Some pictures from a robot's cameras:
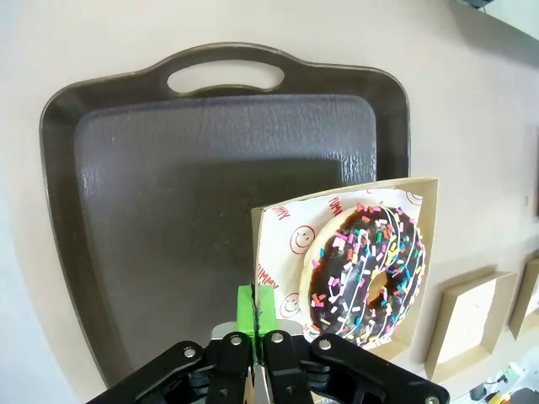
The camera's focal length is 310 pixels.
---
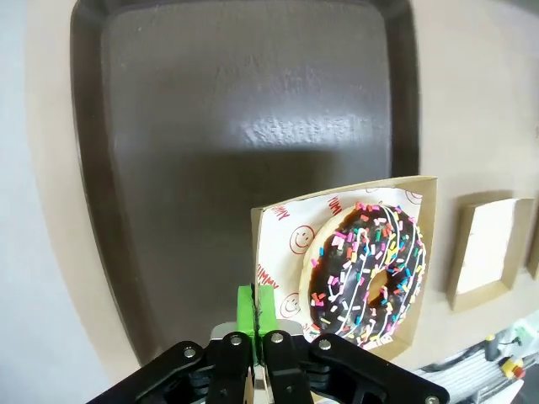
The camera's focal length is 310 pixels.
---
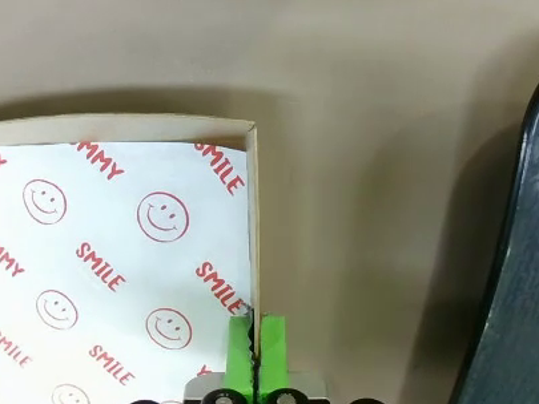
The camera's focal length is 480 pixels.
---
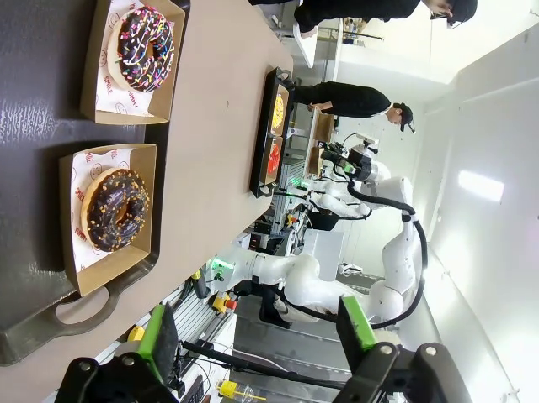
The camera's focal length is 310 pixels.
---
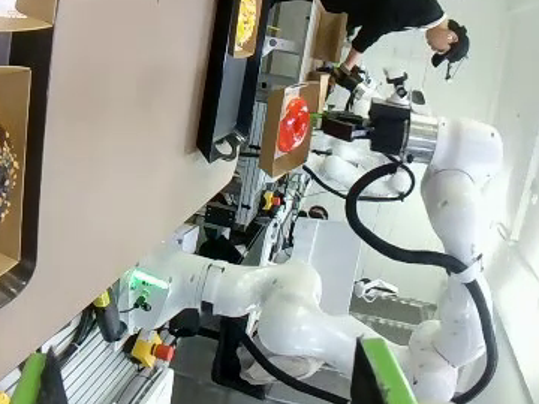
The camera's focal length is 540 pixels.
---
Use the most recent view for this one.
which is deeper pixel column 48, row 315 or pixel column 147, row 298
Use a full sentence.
Of pixel column 48, row 315 and pixel column 147, row 298, the camera is farther from pixel column 147, row 298.
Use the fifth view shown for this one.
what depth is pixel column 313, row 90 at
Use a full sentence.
Measured from the camera, pixel column 313, row 90 is 86.0 cm away.
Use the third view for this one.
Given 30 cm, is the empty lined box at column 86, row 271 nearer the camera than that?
yes
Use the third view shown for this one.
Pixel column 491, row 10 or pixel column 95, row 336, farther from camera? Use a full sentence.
Of pixel column 491, row 10 and pixel column 95, row 336, the more distant from the viewpoint is pixel column 95, row 336.
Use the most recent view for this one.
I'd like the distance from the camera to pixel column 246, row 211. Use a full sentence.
By my estimate, pixel column 246, row 211 is 273.6 cm from the camera.
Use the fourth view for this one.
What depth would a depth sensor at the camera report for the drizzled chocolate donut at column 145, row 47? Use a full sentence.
From the lens, the drizzled chocolate donut at column 145, row 47 is about 25.4 cm away.
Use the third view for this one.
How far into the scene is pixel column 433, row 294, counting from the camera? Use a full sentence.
The z-distance from the camera to pixel column 433, row 294 is 15.7 cm.
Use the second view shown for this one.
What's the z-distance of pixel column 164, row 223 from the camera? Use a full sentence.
Seen from the camera, pixel column 164, row 223 lies at a depth of 25.5 cm.
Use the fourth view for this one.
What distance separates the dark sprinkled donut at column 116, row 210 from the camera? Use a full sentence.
The camera is separated from the dark sprinkled donut at column 116, row 210 by 28.6 cm.
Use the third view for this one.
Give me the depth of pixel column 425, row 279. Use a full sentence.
The camera sees pixel column 425, row 279 at a depth of 15.6 cm.
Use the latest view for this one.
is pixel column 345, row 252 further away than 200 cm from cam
yes
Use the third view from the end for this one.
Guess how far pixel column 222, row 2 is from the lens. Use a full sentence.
Along the camera's viewing axis, pixel column 222, row 2 is 13.6 cm out.
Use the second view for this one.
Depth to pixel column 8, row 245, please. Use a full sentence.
The camera depth at pixel column 8, row 245 is 23.6 cm.
